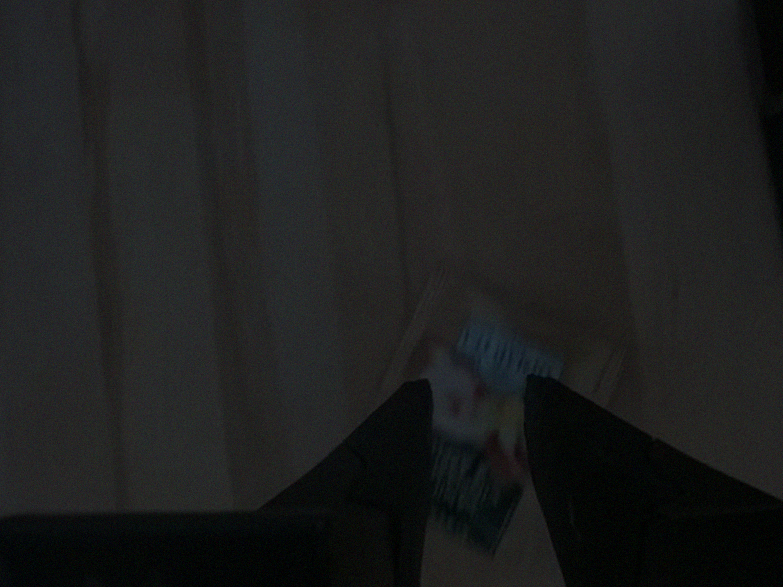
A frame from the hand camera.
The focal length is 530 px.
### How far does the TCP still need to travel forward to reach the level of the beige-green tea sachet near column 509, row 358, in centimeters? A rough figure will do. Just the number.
6

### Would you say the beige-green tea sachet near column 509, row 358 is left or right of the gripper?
right

